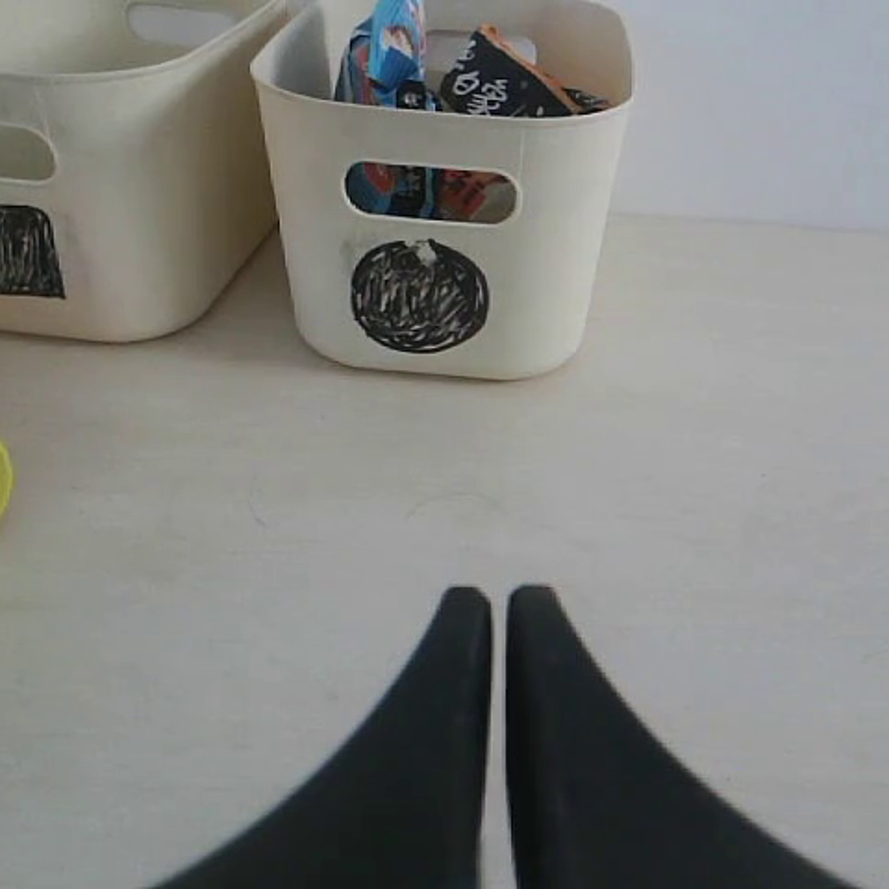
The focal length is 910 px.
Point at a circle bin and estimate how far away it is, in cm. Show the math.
Position in the image: (523, 269)
Endpoints: (276, 189), (610, 189)
Apparent span = 610 − 276 = 334 px
True span ≈ 15.5 cm
Depth = focal length × true span ÷ apparent span = 910 × 15.5 ÷ 334 = 42.2 cm
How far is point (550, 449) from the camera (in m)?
0.43
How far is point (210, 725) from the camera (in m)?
0.30
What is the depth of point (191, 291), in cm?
49.0
